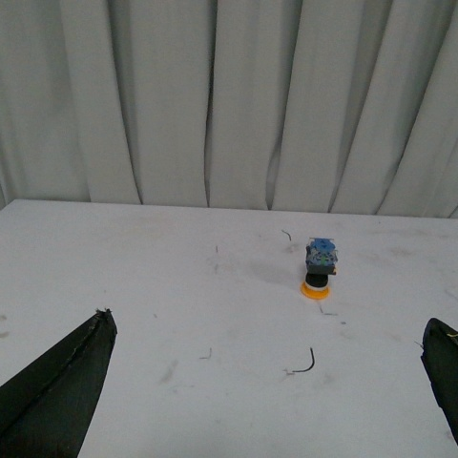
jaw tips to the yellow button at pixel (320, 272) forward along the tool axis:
32 cm
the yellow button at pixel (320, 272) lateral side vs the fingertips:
right
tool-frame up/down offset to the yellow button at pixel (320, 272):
down by 22 cm
